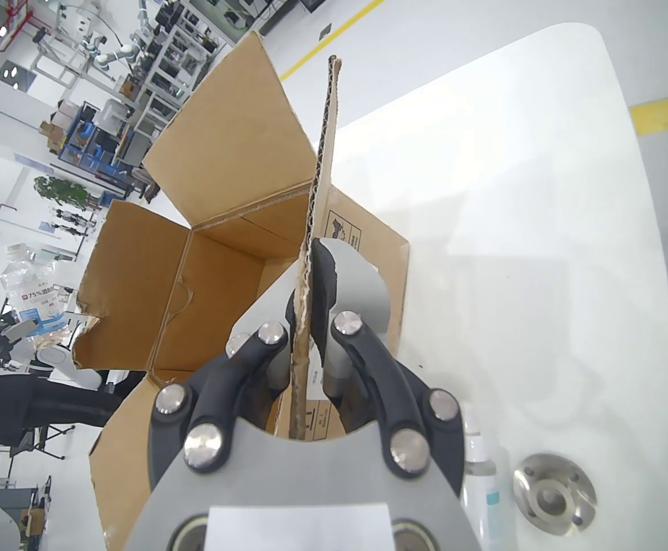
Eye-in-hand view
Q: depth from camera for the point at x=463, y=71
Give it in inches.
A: From the viewpoint of this photo, the point at x=463, y=71 is 13.9 in away.
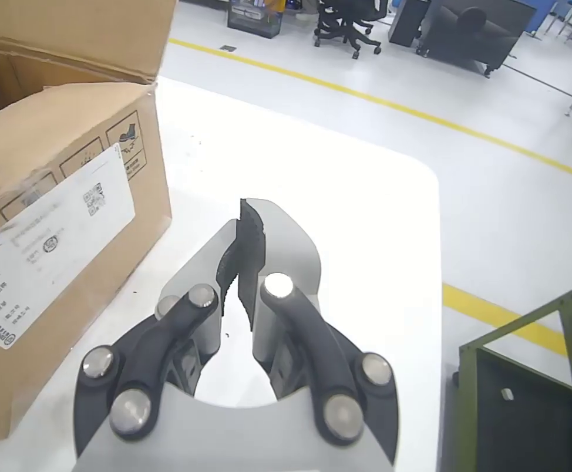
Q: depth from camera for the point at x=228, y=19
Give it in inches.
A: From the viewpoint of this photo, the point at x=228, y=19 is 94.2 in away.
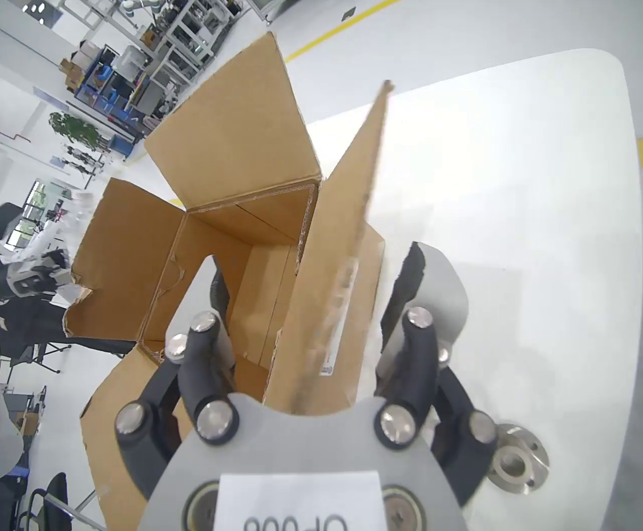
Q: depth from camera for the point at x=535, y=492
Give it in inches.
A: From the viewpoint of this photo, the point at x=535, y=492 is 7.4 in away.
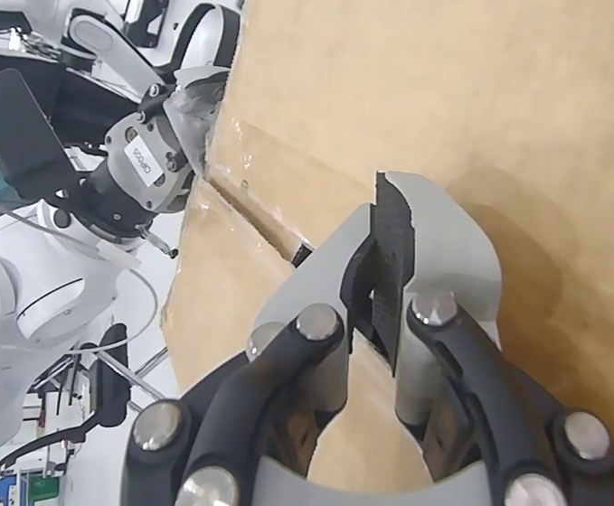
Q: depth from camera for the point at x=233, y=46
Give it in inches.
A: From the viewpoint of this photo, the point at x=233, y=46 is 76.9 in away.
